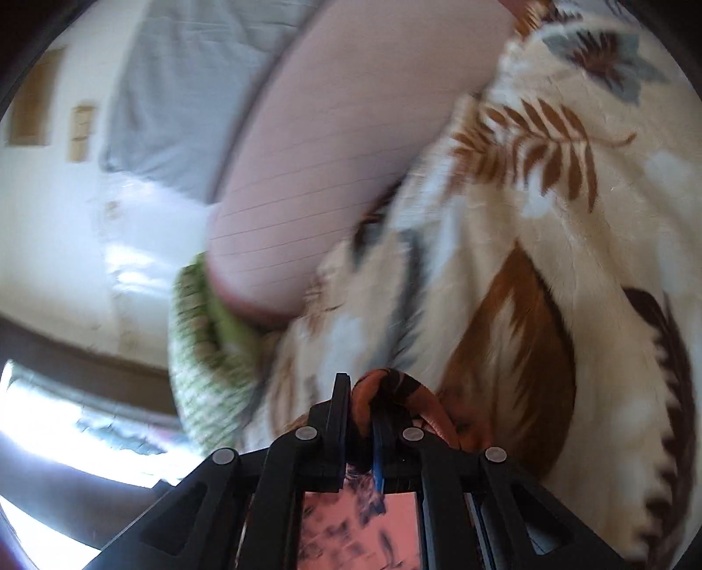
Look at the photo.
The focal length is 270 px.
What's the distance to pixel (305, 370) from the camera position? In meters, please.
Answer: Approximately 0.384 meters.
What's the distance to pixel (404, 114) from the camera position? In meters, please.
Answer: Approximately 0.247 meters.
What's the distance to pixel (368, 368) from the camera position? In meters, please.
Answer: Approximately 0.264 meters.
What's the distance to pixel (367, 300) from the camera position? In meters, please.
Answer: Approximately 0.293 meters.
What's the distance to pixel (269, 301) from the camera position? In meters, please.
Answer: Approximately 0.475 meters.
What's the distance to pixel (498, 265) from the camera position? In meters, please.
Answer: Approximately 0.162 meters.
